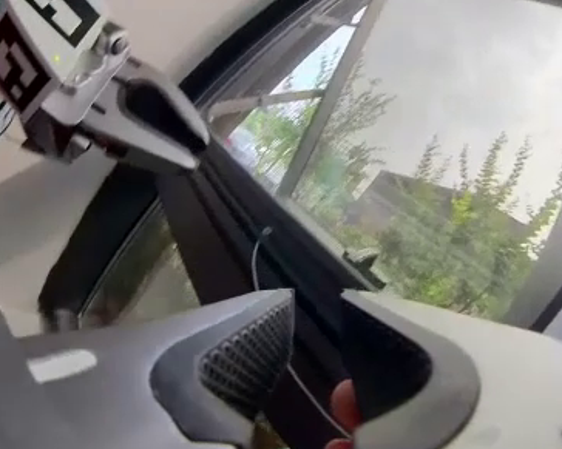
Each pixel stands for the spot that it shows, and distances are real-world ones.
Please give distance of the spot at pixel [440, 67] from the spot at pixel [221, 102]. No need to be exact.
19 inches
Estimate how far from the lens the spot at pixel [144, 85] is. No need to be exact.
7 inches
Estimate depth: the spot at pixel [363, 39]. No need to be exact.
19 inches
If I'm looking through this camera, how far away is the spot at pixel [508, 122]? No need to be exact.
11 inches
